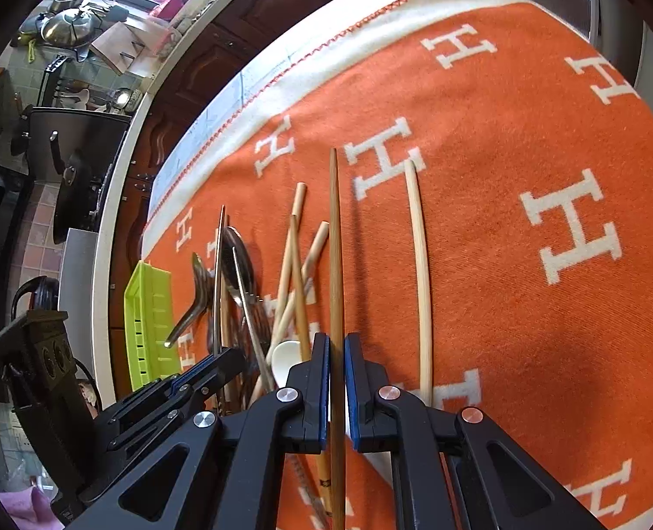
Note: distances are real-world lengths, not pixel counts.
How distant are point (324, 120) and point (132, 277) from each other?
329mm

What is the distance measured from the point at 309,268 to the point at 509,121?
0.148 metres

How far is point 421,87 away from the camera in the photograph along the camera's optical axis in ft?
0.457

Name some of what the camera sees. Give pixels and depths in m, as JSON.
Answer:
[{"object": "pale chopstick", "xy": [420, 283], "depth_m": 0.121}]

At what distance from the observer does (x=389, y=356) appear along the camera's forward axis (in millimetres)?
129

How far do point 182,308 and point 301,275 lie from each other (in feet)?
0.651

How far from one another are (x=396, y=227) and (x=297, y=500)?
8.23 inches

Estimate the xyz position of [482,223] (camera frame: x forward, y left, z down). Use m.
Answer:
(0.111, -0.074, -0.020)

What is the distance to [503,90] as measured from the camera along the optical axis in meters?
0.106

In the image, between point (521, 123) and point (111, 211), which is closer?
point (521, 123)

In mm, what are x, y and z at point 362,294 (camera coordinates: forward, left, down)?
(144, -20, 16)

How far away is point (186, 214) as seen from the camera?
0.309 metres

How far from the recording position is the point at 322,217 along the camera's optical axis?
170mm

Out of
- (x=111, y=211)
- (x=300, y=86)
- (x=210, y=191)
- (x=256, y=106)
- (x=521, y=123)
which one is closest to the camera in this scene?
(x=521, y=123)

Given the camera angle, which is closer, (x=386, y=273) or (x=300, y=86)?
(x=386, y=273)

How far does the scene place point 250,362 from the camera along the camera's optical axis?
184 millimetres

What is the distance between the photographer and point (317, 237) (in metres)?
0.162

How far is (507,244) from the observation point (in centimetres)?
10.2
